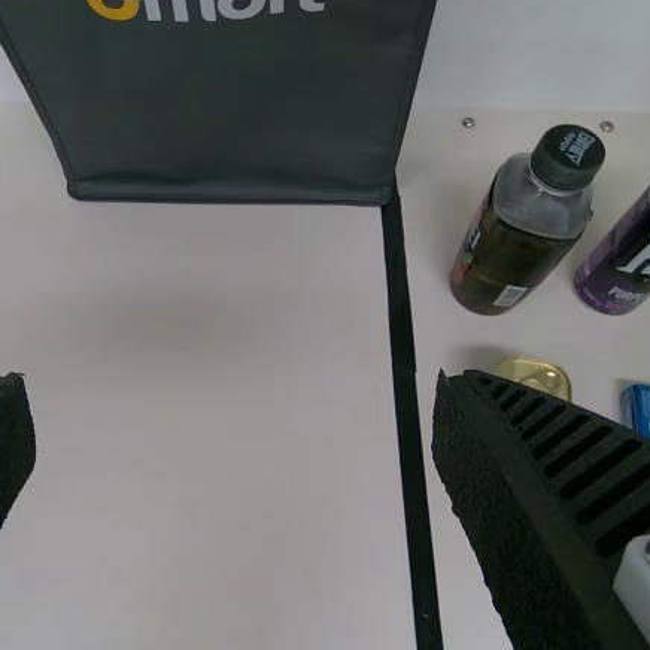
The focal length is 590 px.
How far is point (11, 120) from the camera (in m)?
0.587
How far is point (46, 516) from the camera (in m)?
0.424
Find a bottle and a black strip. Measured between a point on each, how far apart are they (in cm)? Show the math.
Bottle: at (534, 210), depth: about 38.4 cm
Black strip: at (395, 255), depth: about 52.3 cm
Difference in the image plane: about 6.4 cm
Depth difference = 52.3 - 38.4 = 13.9 cm
Distance = sqrt(difference in the image plane^2 + depth difference^2) = sqrt(6.4^2 + 13.9^2) = 15.3 cm
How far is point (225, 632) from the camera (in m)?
0.394
